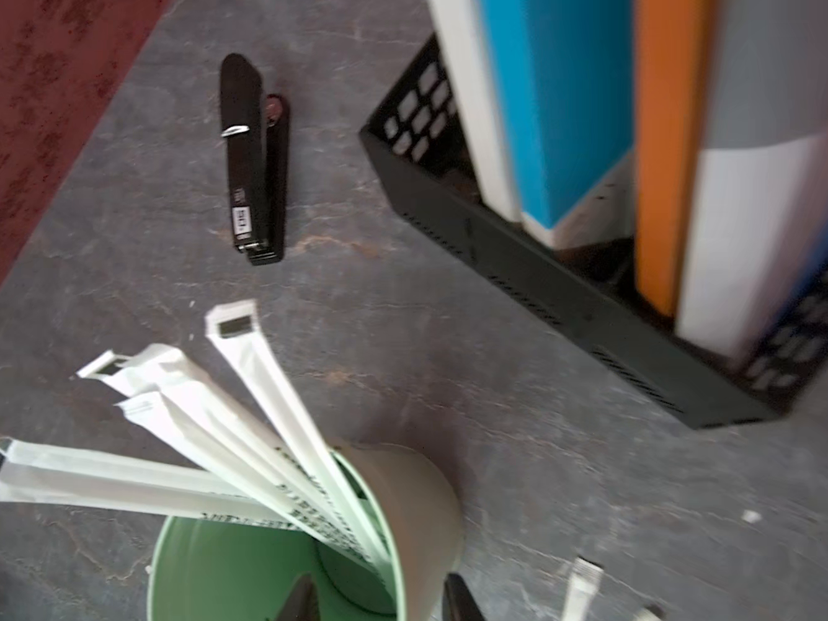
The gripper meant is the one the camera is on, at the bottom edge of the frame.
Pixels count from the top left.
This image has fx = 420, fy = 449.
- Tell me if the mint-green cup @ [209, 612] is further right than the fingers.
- Nope.
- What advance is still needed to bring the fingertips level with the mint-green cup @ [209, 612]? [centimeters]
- Around 5.7 centimeters.
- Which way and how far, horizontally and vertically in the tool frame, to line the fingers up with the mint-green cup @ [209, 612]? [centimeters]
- Left by 7.8 centimeters; down by 8.6 centimeters.
